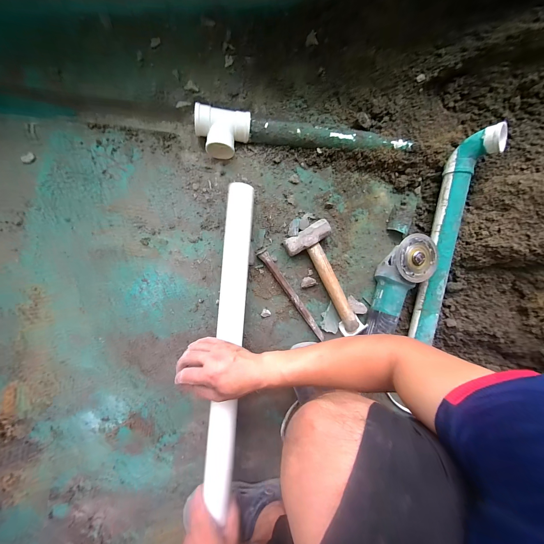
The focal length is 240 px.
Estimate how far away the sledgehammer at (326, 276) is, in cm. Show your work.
Edges: (305, 220), (345, 336)
Real span across the view ≈ 27.2 cm
Apparent span = sqrt((345 - 305)^2 + (336 - 220)^2) = 123 px
Depth = focal length * real span / apparent span = 240 * 27.2 / 123 = 53.1 cm
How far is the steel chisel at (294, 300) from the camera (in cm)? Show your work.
Edges: (259, 250), (322, 340)
Real span across the view ≈ 24.5 cm
Apparent span = sqrt((322 - 259)^2 + (340 - 250)^2) = 110 px
Depth = focal length * real span / apparent span = 240 * 24.5 / 110 = 53.5 cm
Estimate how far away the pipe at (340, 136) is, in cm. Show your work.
Edges: (250, 130), (411, 146)
Real span across the view ≈ 35.8 cm
Apparent span = sqrt((411 - 250)^2 + (146 - 130)^2) = 162 px
Depth = focal length * real span / apparent span = 240 * 35.8 / 162 = 53.0 cm
